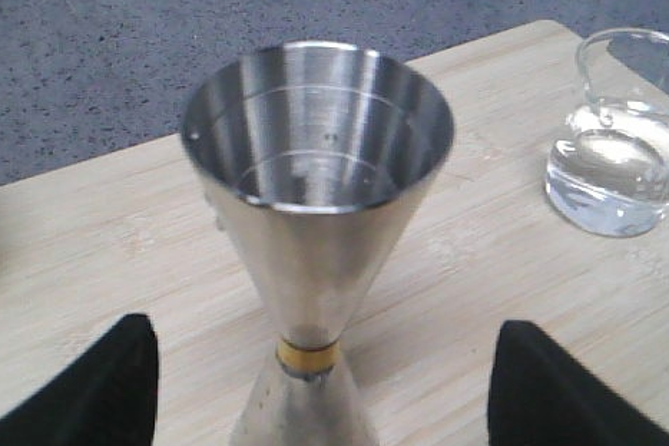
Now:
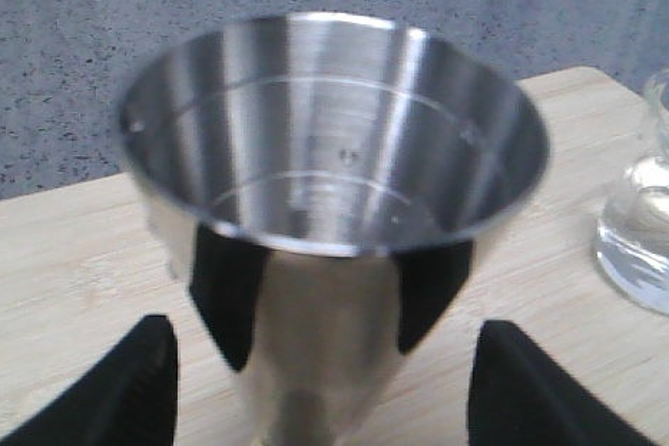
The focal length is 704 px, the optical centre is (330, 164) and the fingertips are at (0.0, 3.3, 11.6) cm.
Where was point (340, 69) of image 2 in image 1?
[322, 79]
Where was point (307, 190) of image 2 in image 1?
[304, 162]
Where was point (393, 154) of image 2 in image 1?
[361, 135]
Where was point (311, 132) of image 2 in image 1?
[305, 123]
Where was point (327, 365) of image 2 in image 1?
[324, 286]
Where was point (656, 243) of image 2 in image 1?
[595, 177]
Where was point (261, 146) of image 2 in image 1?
[270, 135]
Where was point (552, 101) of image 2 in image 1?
[516, 53]
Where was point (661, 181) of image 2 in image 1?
[595, 126]
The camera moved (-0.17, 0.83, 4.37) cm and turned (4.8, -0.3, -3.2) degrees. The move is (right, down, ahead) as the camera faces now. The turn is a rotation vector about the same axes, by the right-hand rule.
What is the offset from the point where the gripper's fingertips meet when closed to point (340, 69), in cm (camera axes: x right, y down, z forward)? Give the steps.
In image 1: (322, 79)
Lens distortion: small
Without the rotation = (322, 79) rotated by (-4.8, 0.3, 3.2) degrees = (329, 138)
Parallax in y = 138 - 69 = 69 px
Pixels from centre = 138 - 164 = -26 px
Depth = (focal length · move down - pixels from centre · move ahead) / parallax = (704 · 0.83 - (-26) · 4.37) / 69 = (584.32 - (-113.62)) / 69 = 697.94 / 69 = 10.1 cm
Right of the camera = (x - centre x) · depth / focal length = (340 - 330) · 10.1 / 704 = 0.1 cm
Down from the camera = (y - centre y) · depth / focal length = (69 - 164) · 10.1 / 704 = -1.4 cm
Offset = (right, down, depth) - fingertips = (0.1, -1.4, 10.1) - (0.0, 3.3, 11.6) = (0.1, -4.7, -1.5) cm
Would the fingertips close on that exact spot? no
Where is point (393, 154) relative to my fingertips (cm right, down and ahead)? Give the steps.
In image 1: (361, 135)
Lens distortion: small
Without the rotation = (361, 135) rotated by (-4.8, 0.3, 3.2) degrees = (365, 196)
Parallax in y = 196 - 154 = 42 px
Pixels from centre = 196 - 164 = 32 px
Depth = (focal length · move down - pixels from centre · move ahead) / parallax = (704 · 0.83 - 32 · 4.37) / 42 = (584.32 - 139.84) / 42 = 444.48 / 42 = 10.6 cm
Right of the camera = (x - centre x) · depth / focal length = (393 - 330) · 10.6 / 704 = 0.9 cm
Down from the camera = (y - centre y) · depth / focal length = (154 - 164) · 10.6 / 704 = -0.2 cm
Offset = (right, down, depth) - fingertips = (0.9, -0.2, 10.6) - (0.0, 3.3, 11.6) = (0.9, -3.5, -1.0) cm
Would the fingertips close on that exact spot? no
